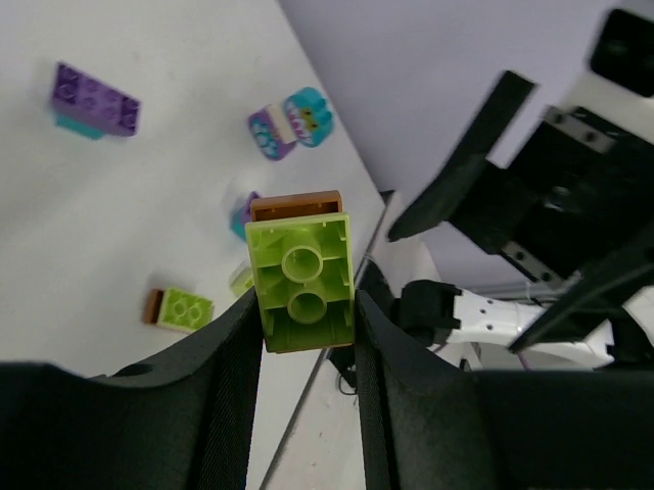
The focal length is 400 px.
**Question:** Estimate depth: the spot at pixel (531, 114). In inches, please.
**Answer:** The camera is 23.5 inches from the spot at pixel (531, 114).

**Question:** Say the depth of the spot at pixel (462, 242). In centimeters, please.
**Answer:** About 82.4 centimeters from the camera.

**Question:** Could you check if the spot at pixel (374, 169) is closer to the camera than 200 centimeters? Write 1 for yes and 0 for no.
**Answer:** 1

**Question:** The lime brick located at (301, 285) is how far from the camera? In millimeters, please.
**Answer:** It's 127 millimeters away.

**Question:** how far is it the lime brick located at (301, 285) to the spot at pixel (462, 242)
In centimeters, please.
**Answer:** That's roughly 75.5 centimeters.

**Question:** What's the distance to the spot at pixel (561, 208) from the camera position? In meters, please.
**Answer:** Looks like 0.222 meters.

